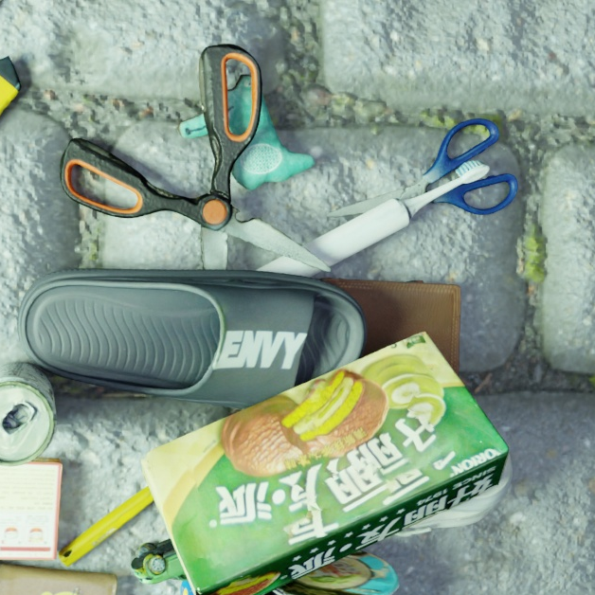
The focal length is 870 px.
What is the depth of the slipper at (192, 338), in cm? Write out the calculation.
Opposite edges: (20, 338), (366, 338)
Actual size across the line of sight ≈ 25.8 cm
Apparent size = 366 - 20 = 346 px
Depth = focal length × actual size / apparent size = 870 × 25.8 / 346 = 64.9 cm
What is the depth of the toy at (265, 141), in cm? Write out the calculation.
Opposite edges: (239, 75), (312, 166)
Actual size across the line of sight ≈ 9.3 cm
Apparent size = √((312 - 239)² + (166 - 75)²) = 117 px
Depth = focal length × actual size / apparent size = 870 × 9.3 / 117 = 69.2 cm
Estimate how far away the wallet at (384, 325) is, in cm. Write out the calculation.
Opposite edges: (326, 281), (457, 285)
Actual size across the line of sight ≈ 11.0 cm
Apparent size = √((457 - 326)² + (285 - 281)²) = 131 px
Depth = focal length × actual size / apparent size = 870 × 11.0 / 131 = 73.1 cm
